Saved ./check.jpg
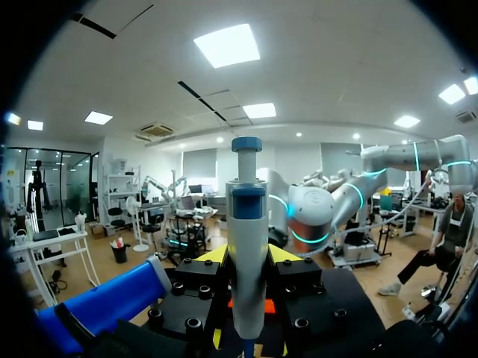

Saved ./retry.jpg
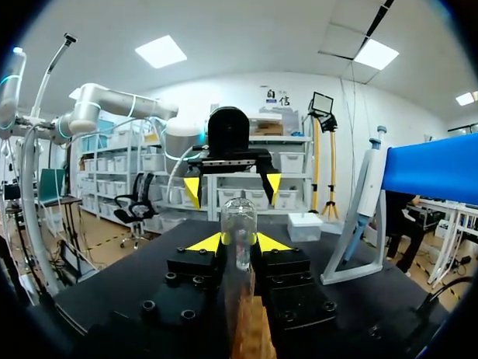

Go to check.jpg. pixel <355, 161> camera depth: 452 cm.
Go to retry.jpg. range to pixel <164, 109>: 62 cm.
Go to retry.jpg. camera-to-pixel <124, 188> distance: 213 cm.
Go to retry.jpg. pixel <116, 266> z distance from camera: 27 cm.
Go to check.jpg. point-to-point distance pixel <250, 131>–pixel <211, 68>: 251 cm.
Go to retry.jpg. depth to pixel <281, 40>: 148 cm.
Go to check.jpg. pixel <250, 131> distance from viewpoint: 403 cm.
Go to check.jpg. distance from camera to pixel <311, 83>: 189 cm.
